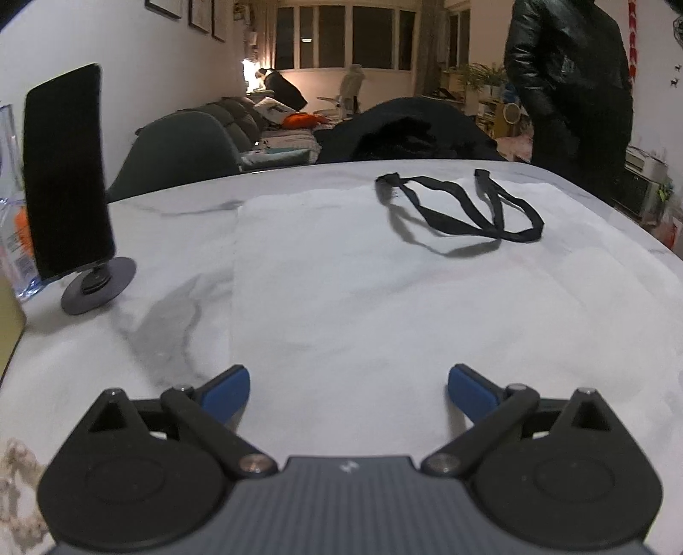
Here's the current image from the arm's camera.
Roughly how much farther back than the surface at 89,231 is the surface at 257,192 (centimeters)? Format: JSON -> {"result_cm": 20.7}
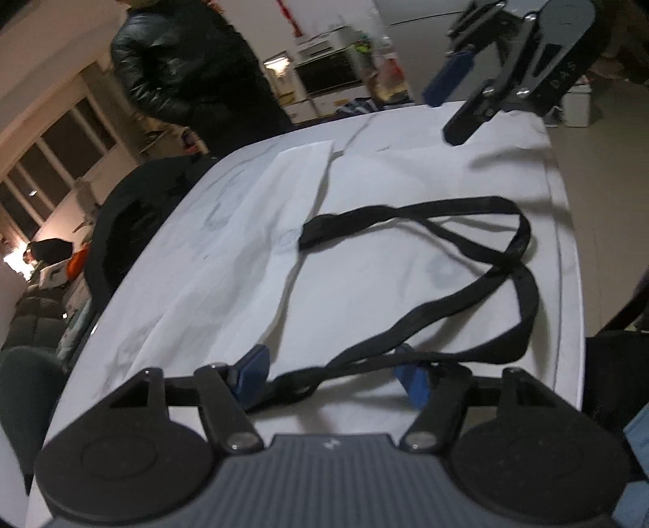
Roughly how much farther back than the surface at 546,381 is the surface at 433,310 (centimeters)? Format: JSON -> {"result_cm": 4.1}
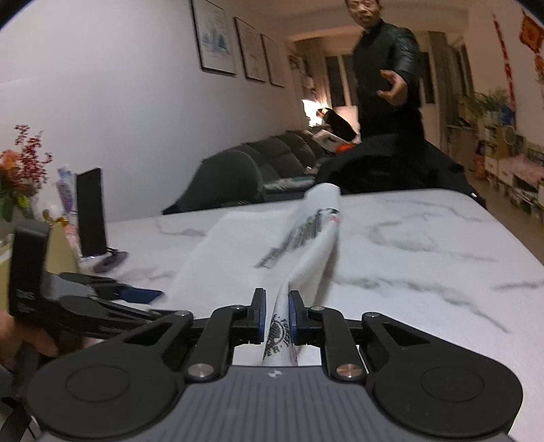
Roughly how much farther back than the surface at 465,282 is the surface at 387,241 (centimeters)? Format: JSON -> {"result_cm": 11.5}
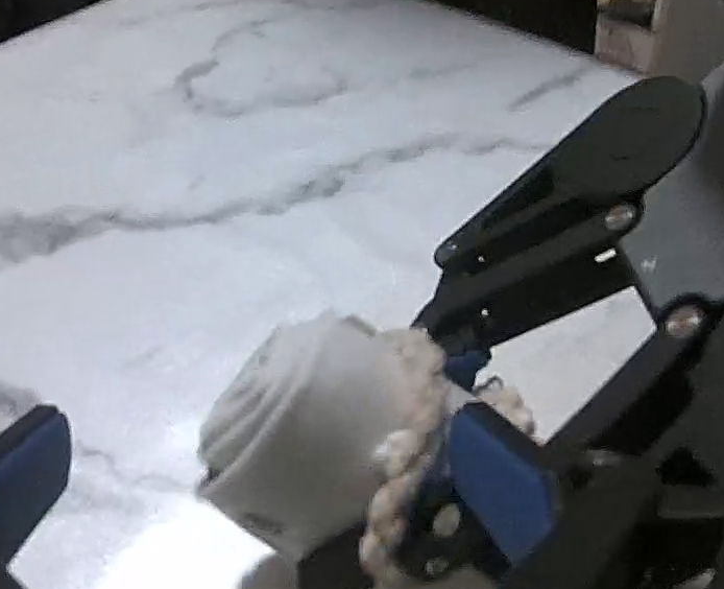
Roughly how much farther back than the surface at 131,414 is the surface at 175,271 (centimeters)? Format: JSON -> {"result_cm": 6.2}
